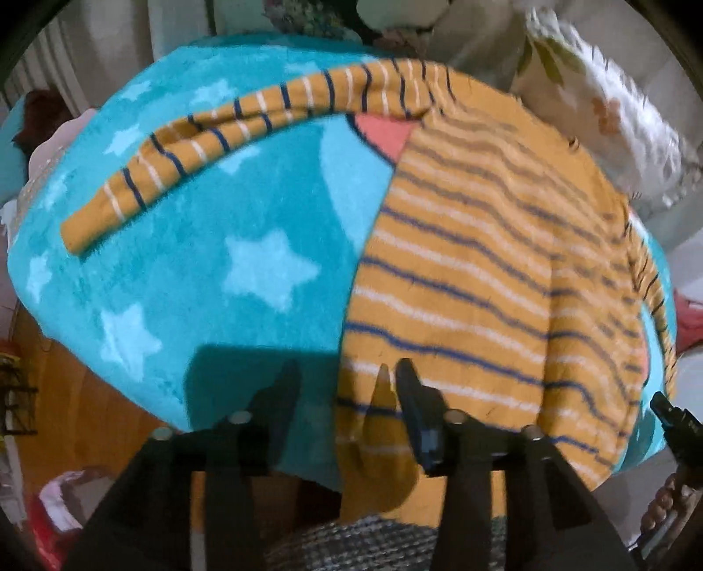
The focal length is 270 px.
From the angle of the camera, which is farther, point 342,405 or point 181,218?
point 181,218

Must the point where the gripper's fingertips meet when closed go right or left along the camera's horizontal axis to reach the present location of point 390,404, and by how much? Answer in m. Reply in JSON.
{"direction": "right", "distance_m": 0.024}

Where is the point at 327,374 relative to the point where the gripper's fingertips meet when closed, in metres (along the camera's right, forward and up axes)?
(-0.011, 0.017, -0.011)

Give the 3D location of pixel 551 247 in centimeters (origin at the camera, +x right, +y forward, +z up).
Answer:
(18.8, 19.5, 4.2)

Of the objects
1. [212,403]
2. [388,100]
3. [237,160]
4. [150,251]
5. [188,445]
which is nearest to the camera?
[188,445]

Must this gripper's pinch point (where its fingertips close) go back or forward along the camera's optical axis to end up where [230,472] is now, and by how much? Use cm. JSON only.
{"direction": "back", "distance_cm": 7.9}

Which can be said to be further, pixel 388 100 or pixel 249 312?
pixel 388 100

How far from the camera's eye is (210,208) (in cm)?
16.8

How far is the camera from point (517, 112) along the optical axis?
0.877 feet

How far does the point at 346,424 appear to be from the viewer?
134 mm

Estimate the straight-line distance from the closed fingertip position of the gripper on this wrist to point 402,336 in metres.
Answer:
0.04

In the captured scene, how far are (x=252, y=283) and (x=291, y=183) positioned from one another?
0.08 meters

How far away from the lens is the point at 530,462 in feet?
0.17

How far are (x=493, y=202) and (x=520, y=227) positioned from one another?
0.118 feet

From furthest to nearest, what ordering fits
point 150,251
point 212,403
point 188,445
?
1. point 150,251
2. point 212,403
3. point 188,445

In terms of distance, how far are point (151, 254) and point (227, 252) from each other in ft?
0.20

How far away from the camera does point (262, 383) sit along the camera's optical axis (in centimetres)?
14.1

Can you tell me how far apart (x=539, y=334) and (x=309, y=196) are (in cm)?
20.0

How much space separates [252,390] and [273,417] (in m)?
0.07

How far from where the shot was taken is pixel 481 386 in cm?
14.6

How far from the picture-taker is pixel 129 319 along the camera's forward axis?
0.449 ft

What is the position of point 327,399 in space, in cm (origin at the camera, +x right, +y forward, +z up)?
(-1.1, 14.4, -5.9)

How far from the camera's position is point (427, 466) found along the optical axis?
64mm

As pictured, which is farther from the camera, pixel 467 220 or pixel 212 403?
pixel 467 220

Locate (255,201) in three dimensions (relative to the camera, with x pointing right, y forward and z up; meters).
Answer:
(-0.065, 0.175, 0.065)

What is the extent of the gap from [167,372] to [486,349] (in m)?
0.20

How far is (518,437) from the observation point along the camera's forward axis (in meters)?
0.07
